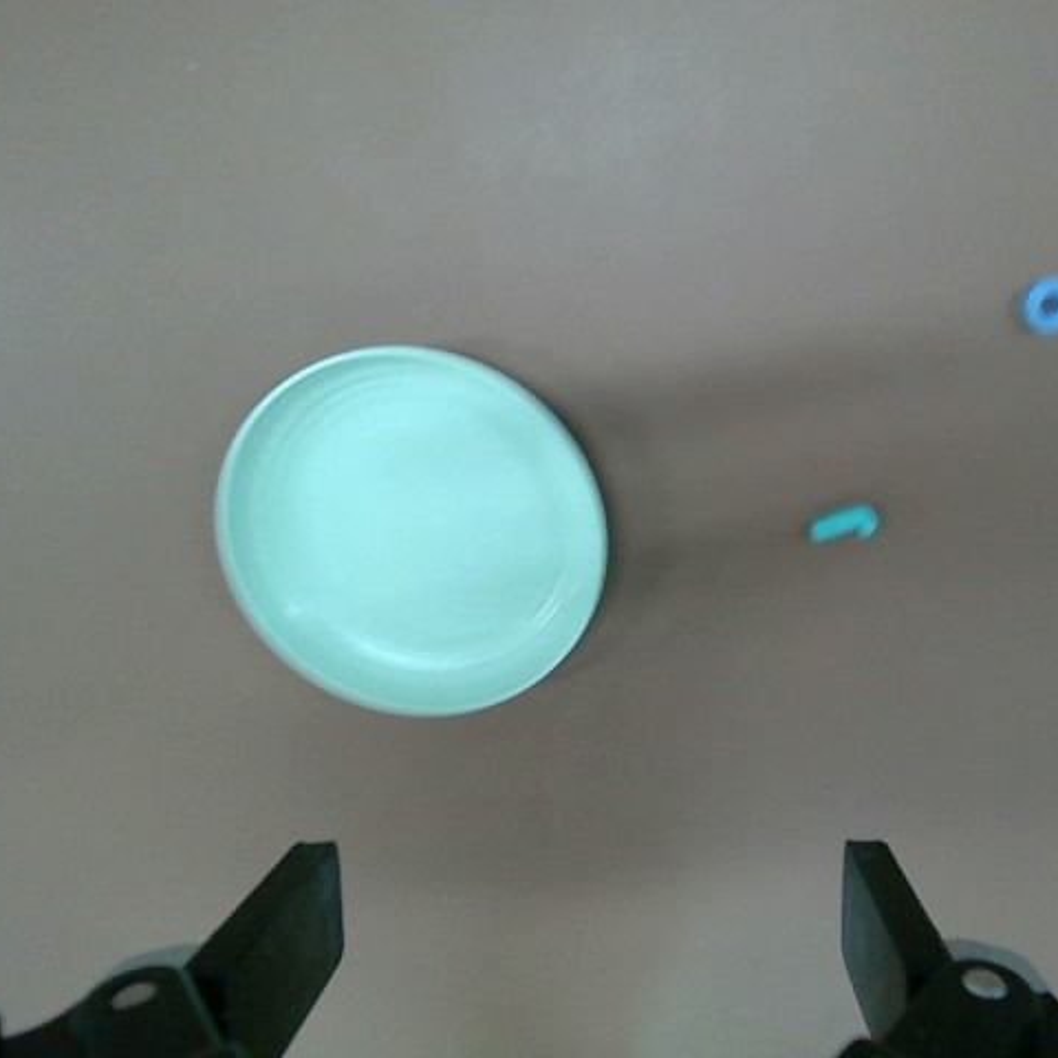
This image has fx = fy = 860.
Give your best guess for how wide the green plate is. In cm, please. 19.7
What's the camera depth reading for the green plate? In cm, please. 45.2
